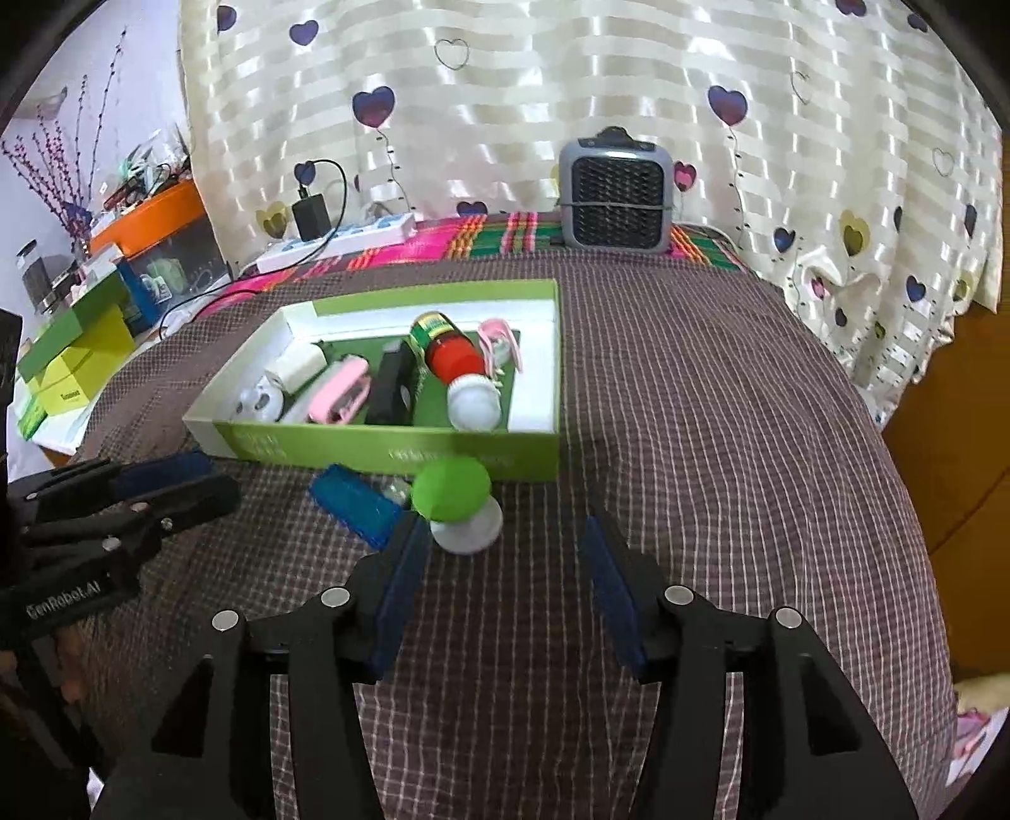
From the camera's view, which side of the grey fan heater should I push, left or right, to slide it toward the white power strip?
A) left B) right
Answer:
B
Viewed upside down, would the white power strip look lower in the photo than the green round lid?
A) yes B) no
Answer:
A
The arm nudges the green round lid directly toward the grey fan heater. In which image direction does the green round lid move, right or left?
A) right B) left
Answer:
A
